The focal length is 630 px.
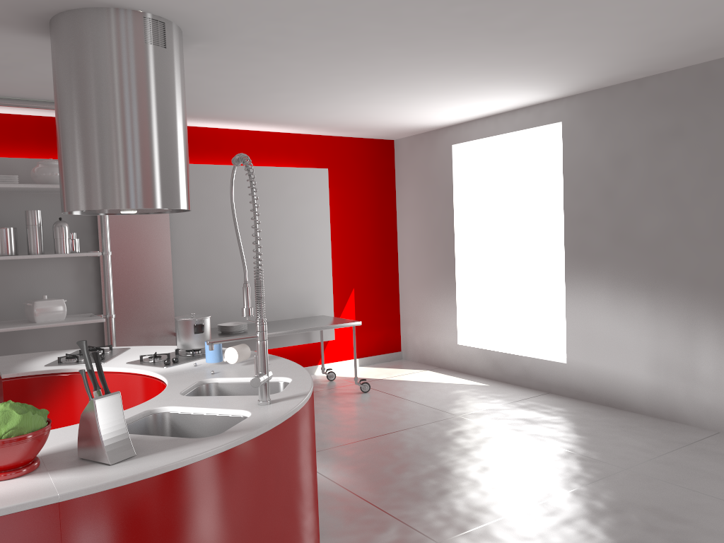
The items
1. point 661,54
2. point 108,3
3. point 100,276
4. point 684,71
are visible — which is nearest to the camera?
point 108,3

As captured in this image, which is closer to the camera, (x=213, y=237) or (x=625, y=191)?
(x=625, y=191)

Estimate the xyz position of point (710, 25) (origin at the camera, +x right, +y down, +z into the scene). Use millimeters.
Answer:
(1977, -1399, 3559)

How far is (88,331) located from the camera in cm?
529

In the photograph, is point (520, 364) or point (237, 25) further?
point (520, 364)

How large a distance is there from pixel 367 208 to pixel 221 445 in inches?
217

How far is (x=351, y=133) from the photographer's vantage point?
6833 mm

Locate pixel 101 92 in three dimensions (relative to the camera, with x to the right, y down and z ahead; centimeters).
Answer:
(-124, -85, 298)

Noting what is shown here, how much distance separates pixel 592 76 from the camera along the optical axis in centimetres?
464

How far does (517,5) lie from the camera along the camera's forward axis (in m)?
3.13

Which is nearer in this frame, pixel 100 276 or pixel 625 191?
pixel 625 191

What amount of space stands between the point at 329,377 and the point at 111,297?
2.37 m

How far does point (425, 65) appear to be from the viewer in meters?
4.18

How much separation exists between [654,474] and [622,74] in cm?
281

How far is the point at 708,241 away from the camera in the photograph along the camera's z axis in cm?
442

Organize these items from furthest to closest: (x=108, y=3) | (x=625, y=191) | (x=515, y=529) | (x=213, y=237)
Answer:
(x=213, y=237) → (x=625, y=191) → (x=515, y=529) → (x=108, y=3)

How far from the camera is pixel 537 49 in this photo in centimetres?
390

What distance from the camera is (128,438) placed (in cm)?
177

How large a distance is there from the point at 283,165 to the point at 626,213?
3.41 metres

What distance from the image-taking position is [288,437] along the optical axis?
215 cm

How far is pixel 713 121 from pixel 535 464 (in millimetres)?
2649

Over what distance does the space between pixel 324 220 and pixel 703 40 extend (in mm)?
3765

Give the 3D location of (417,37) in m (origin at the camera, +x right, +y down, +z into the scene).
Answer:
(0.32, -1.34, 3.58)
